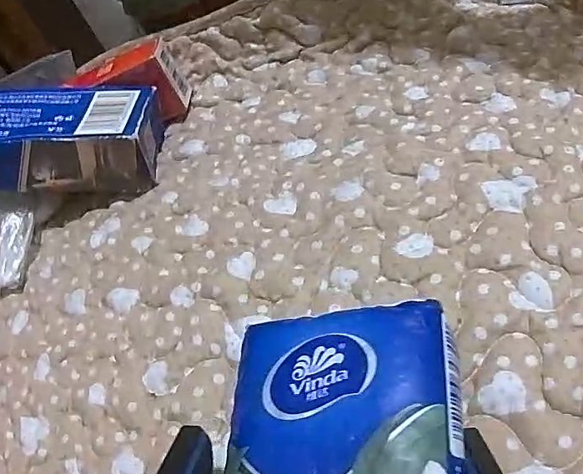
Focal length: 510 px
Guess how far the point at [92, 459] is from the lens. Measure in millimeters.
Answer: around 151 millimeters
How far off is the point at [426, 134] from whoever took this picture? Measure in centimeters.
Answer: around 19.4 centimeters
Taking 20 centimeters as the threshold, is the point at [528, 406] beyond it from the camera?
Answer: nope
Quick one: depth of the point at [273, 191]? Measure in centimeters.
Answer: around 20.3 centimeters
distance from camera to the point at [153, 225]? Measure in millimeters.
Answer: around 214 millimeters
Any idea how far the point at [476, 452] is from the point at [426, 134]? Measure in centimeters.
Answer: around 13.1 centimeters
